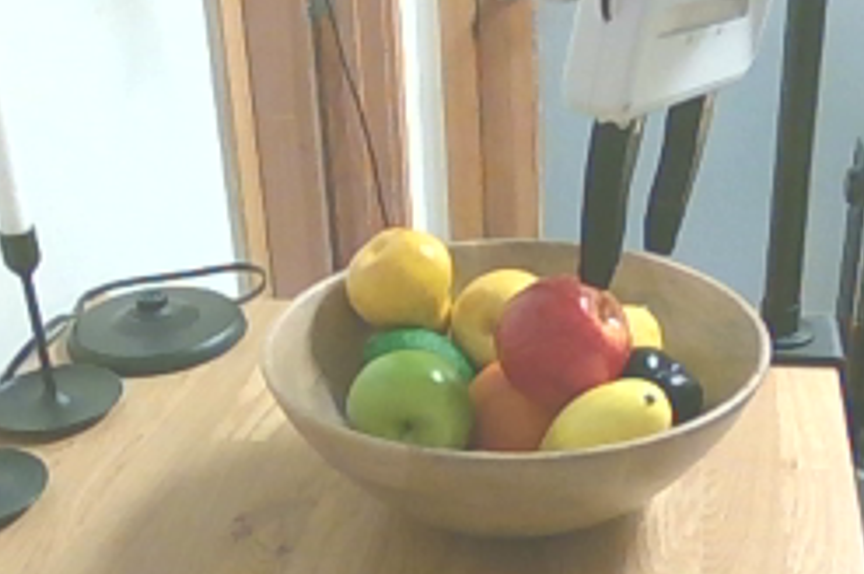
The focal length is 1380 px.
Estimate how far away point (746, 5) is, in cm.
78.1
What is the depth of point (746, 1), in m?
0.779
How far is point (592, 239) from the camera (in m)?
0.751
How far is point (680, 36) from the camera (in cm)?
70.4
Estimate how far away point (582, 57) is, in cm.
67.0
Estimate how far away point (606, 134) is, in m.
0.717
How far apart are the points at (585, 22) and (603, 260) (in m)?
0.138
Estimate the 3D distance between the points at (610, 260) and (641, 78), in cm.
10.9
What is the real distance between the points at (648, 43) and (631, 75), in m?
0.021
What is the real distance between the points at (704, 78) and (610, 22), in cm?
11.7
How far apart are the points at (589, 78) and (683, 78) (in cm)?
8.2
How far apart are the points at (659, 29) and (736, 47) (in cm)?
12.3
